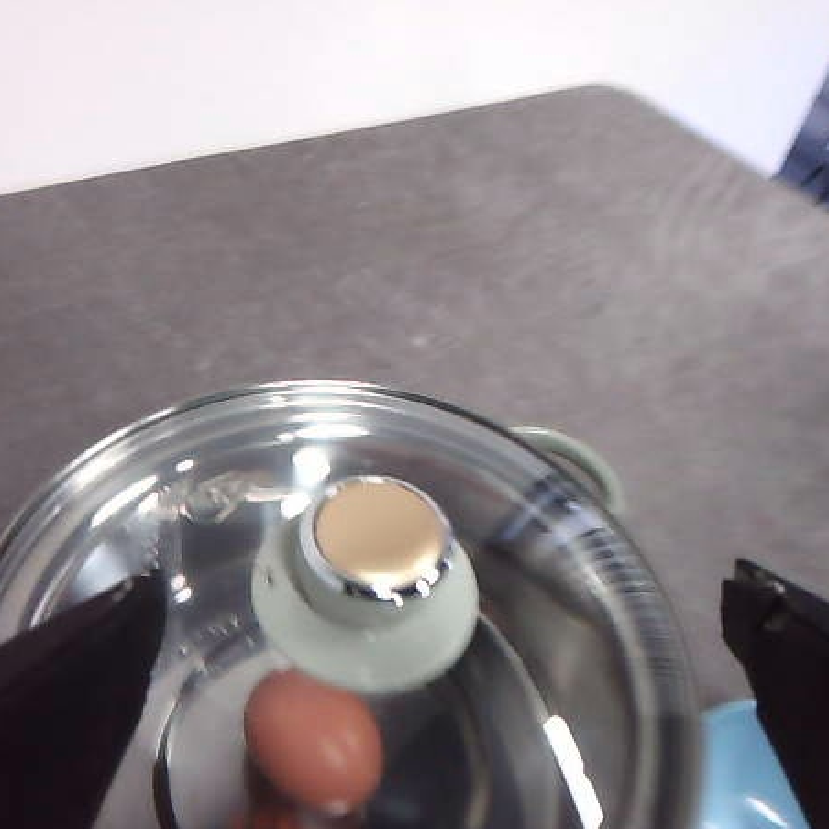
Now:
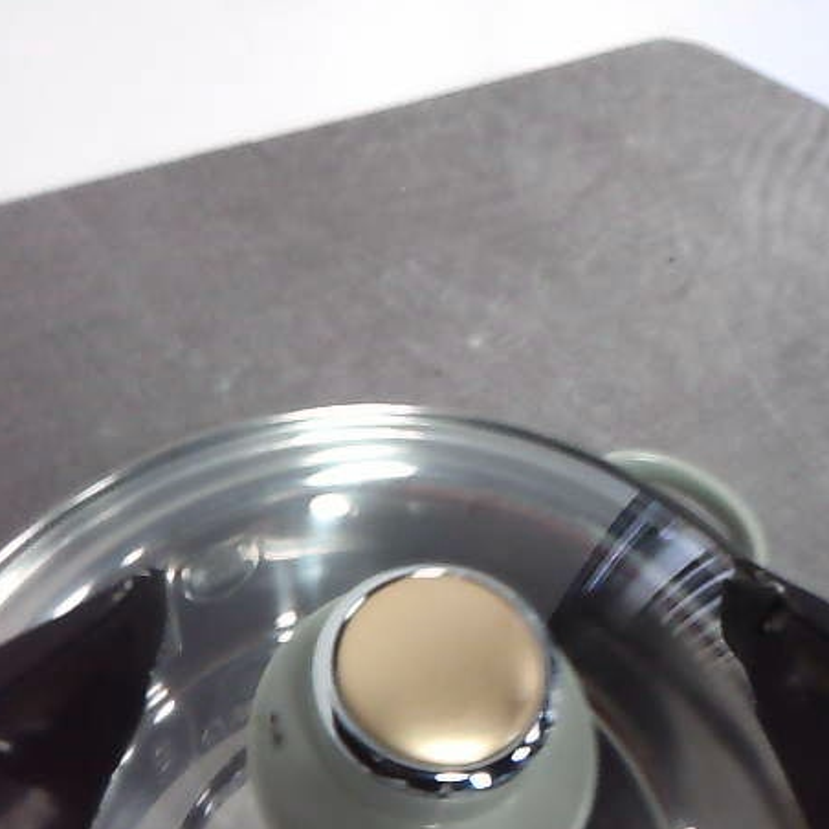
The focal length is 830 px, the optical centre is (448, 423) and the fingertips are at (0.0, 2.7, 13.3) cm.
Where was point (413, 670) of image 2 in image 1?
[362, 533]
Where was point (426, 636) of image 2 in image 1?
[371, 514]
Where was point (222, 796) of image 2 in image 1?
[209, 667]
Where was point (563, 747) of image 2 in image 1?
[454, 594]
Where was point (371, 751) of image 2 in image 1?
[335, 574]
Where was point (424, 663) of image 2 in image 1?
[369, 529]
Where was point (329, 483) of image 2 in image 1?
[302, 437]
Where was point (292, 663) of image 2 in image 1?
[282, 533]
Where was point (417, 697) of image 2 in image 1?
[364, 548]
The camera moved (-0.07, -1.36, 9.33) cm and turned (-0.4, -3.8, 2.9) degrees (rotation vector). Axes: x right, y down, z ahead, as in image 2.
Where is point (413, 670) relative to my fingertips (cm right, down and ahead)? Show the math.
In image 1: (362, 533)
Lens distortion: small
With the camera's turn undone = (362, 533) rotated by (0.4, 3.8, -2.9) degrees = (423, 529)
Parallax in y = 529 - 670 = -141 px
Pixels from centre = 529 - 423 = 106 px
Depth = (focal length * move down - pixels from centre * move ahead) / parallax = (830 * (-1.36) - 106 * 9.33) / (-141) = (-1128.8 - 988.98) / (-141) = -2117.78 / (-141) = 15.0 cm
Right of the camera = (x - centre x) * depth / focal length = (413 - 448) * 15.0 / 830 = -0.6 cm
Down from the camera = (y - centre y) * depth / focal length = (670 - 423) * 15.0 / 830 = 4.5 cm
Offset = (right, down, depth) - fingertips = (-0.6, 4.5, 15.0) - (0.0, 2.7, 13.3) = (-0.6, 1.8, 1.7) cm
If I closed now, would that point be between the fingertips? no
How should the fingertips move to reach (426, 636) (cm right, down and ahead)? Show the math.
In image 1: (371, 514)
Lens distortion: small
With the camera's turn undone = (371, 514) rotated by (0.4, 3.8, -2.9) degrees = (431, 510)
Parallax in y = 510 - 636 = -126 px
Pixels from centre = 510 - 423 = 87 px
Depth = (focal length * move down - pixels from centre * move ahead) / parallax = (830 * (-1.36) - 87 * 9.33) / (-126) = (-1128.8 - 811.71) / (-126) = -1940.51 / (-126) = 15.4 cm
Right of the camera = (x - centre x) * depth / focal length = (426 - 448) * 15.4 / 830 = -0.4 cm
Down from the camera = (y - centre y) * depth / focal length = (636 - 423) * 15.4 / 830 = 4.0 cm
Offset = (right, down, depth) - fingertips = (-0.4, 4.0, 15.4) - (0.0, 2.7, 13.3) = (-0.4, 1.3, 2.1) cm
If I closed now, would that point be between the fingertips? no
